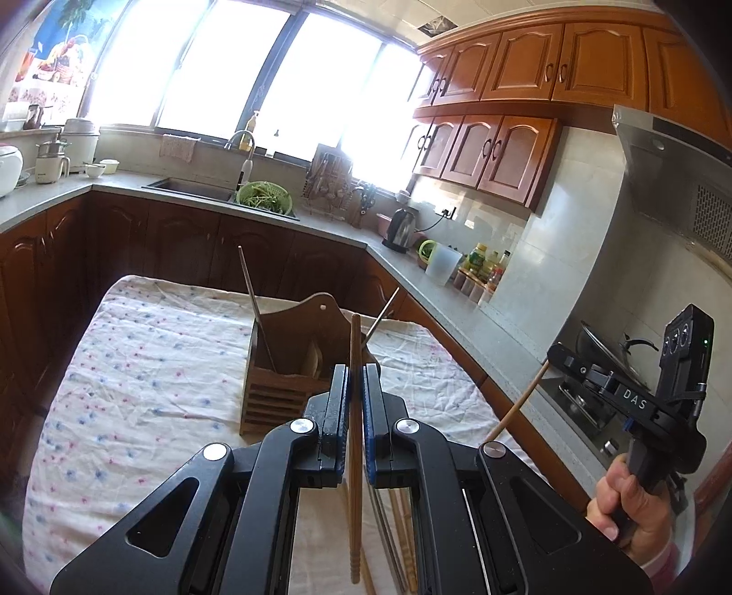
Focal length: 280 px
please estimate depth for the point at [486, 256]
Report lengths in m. About 1.32 m.
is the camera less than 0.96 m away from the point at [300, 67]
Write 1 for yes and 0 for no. 0
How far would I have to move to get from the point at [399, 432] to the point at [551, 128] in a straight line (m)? About 1.23 m.
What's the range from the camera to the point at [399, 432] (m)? About 0.07 m.
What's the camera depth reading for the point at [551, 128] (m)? About 0.74 m.
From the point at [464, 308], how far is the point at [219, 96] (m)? About 1.91 m.
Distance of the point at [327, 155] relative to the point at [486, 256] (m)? About 1.02 m.
